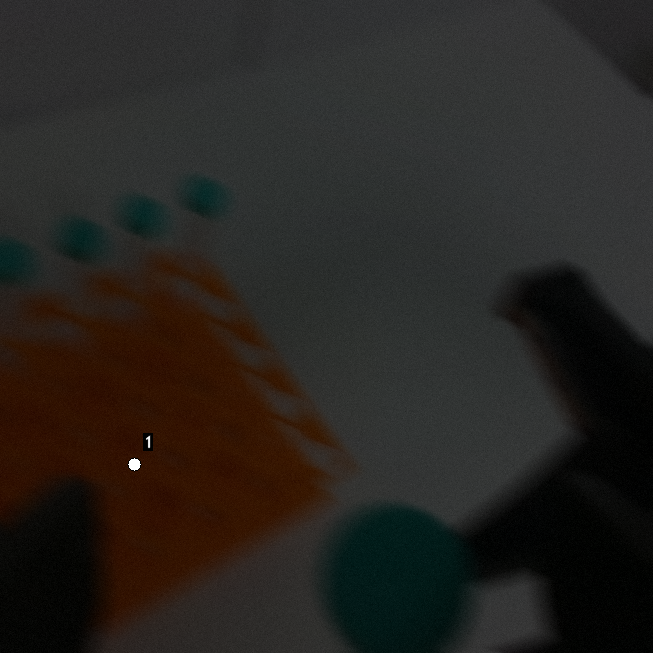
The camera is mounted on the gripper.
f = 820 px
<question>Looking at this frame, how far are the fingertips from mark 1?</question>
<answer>0.308 m</answer>
